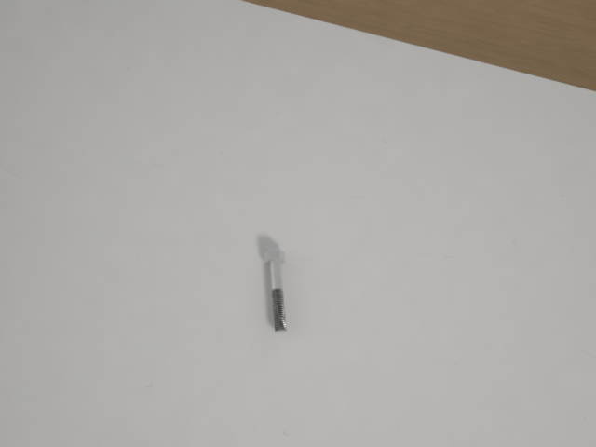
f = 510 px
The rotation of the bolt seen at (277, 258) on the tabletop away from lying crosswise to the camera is 85°.
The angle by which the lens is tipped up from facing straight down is 26°.
